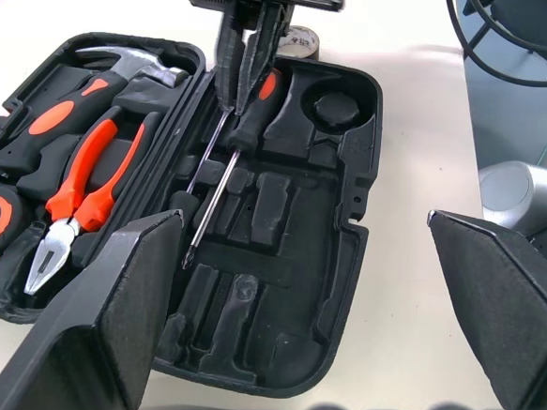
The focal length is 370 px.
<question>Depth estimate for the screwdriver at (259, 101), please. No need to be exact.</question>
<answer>278 millimeters</answer>
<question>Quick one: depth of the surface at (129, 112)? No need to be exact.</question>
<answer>290 millimeters</answer>
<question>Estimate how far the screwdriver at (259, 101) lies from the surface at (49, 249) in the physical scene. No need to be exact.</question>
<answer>173 millimeters</answer>
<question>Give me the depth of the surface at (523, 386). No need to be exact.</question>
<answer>65 millimeters</answer>
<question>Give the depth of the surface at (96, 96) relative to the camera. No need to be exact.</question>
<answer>291 millimeters</answer>
